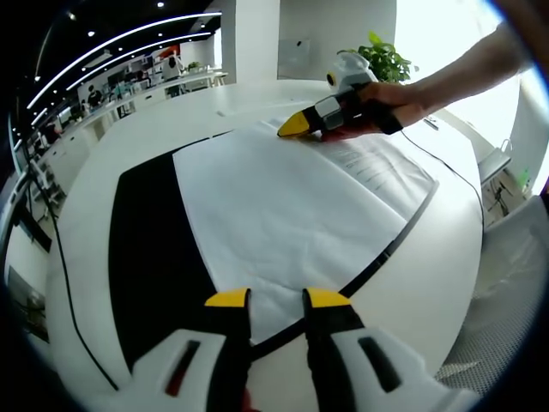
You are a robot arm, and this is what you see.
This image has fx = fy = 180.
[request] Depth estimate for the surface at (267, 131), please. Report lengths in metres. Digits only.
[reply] 0.289
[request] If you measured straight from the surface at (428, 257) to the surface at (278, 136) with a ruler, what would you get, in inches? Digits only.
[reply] 10.6
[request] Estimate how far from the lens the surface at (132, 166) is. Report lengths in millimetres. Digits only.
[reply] 243
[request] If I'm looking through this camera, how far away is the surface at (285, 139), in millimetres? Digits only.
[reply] 269
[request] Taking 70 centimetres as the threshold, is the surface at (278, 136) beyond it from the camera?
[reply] no
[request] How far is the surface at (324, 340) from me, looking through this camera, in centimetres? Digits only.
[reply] 5.5
